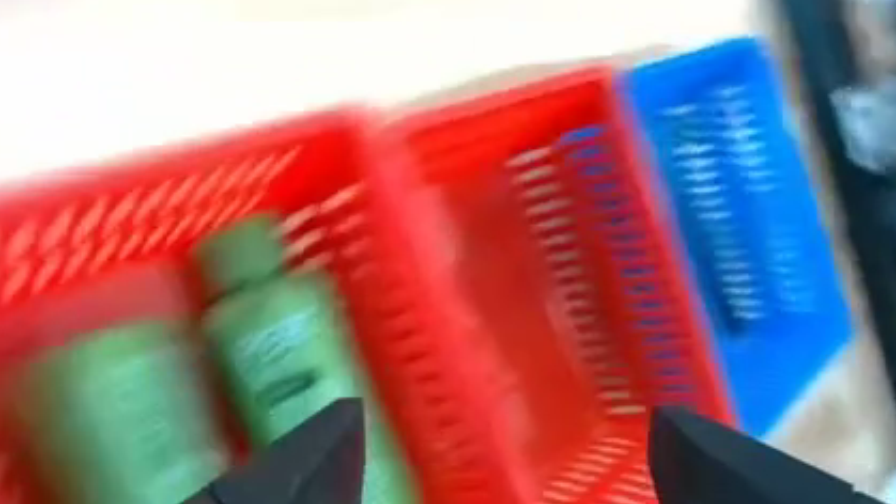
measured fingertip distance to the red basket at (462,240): 0.185 meters
